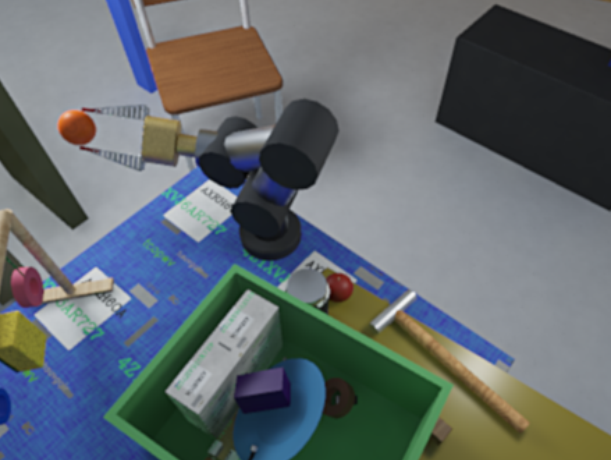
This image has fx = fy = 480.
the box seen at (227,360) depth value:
723 mm
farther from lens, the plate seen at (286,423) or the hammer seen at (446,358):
the hammer
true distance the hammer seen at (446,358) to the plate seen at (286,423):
328 mm
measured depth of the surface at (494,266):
1826 mm
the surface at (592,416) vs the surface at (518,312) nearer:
the surface at (592,416)
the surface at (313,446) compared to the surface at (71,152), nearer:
the surface at (313,446)
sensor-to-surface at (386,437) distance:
797 mm
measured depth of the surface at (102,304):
973 mm
